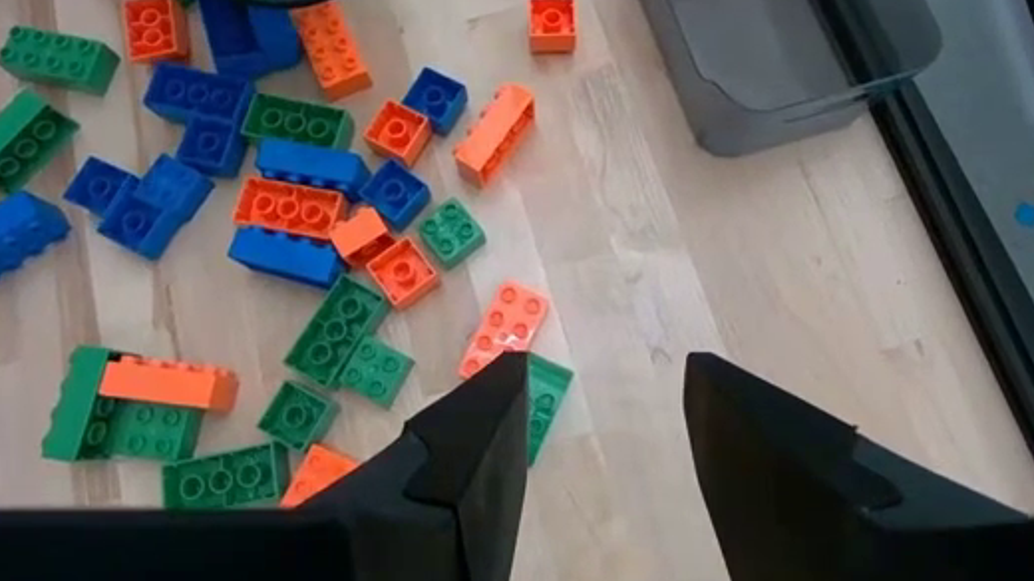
Query: Is the green block @ [48, 58]'s width under 6cm?
Result: Yes.
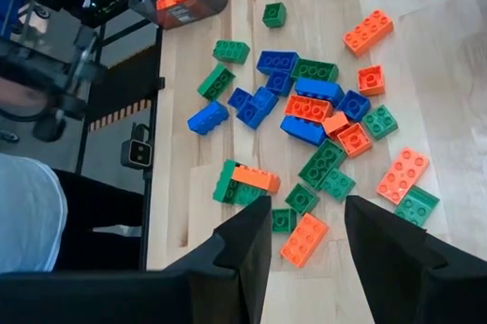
Query: Is the orange block @ [305, 238]'s width under 8.3cm?
Result: Yes.
